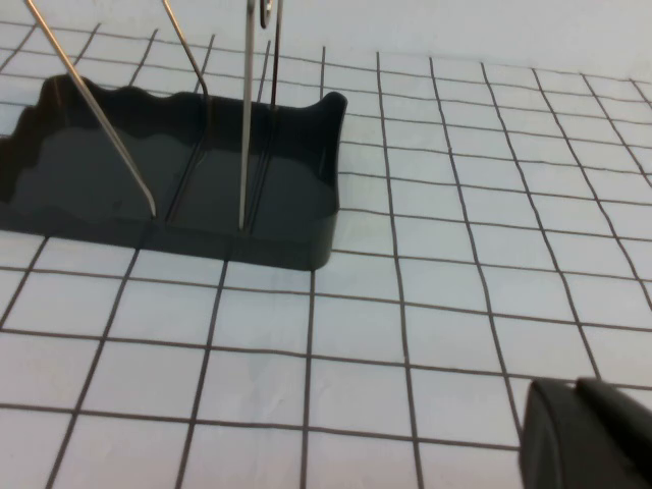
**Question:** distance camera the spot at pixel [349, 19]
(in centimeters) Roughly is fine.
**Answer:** Looks like 54 centimeters.

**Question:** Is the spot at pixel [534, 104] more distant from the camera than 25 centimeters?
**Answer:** Yep

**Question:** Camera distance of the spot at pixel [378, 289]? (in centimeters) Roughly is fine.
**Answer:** 34 centimeters from the camera.

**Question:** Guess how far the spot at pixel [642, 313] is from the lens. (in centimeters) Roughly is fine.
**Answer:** Looks like 35 centimeters.

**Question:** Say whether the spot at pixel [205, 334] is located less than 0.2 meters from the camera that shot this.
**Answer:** Nope

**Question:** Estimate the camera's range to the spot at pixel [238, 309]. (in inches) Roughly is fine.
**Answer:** Somewhere near 12 inches.

